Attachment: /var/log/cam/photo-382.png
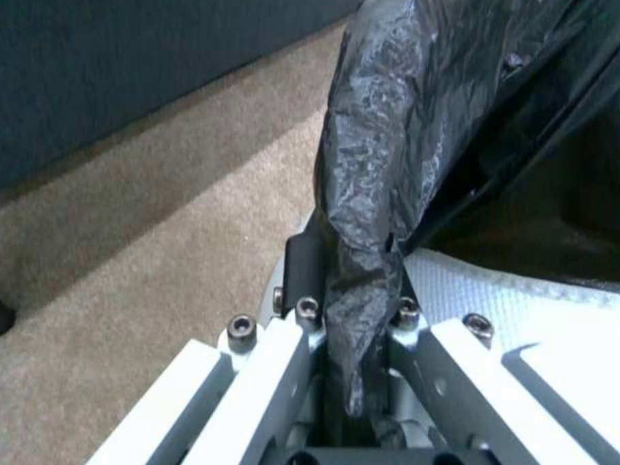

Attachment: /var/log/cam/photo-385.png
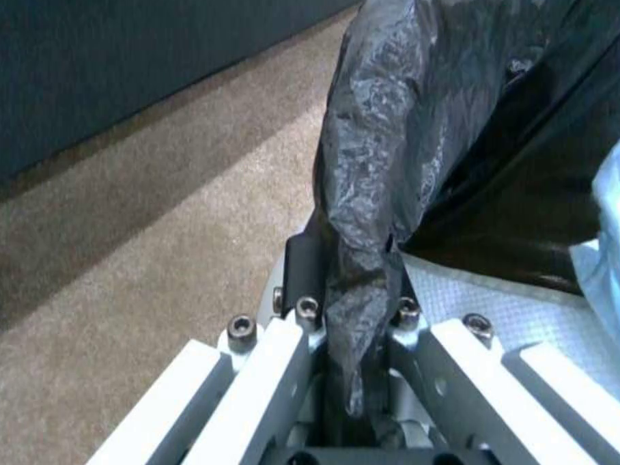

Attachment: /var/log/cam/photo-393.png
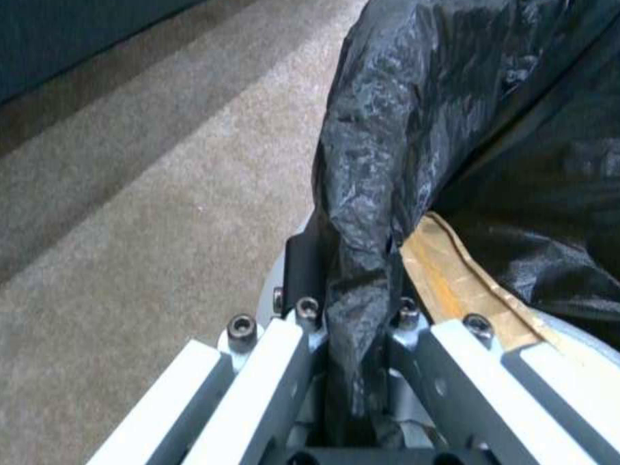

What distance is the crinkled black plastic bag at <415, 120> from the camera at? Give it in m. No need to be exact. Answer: Approx. 0.12 metres.
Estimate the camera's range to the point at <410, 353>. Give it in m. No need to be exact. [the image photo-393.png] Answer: Approx. 0.10 metres.
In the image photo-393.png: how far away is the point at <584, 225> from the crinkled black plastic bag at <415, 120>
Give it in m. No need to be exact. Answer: Approx. 0.16 metres.
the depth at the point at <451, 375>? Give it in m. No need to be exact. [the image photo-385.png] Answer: Approx. 0.08 metres.
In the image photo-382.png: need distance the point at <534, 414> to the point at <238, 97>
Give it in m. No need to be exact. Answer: Approx. 0.62 metres.
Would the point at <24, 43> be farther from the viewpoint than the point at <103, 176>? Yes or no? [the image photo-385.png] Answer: No.
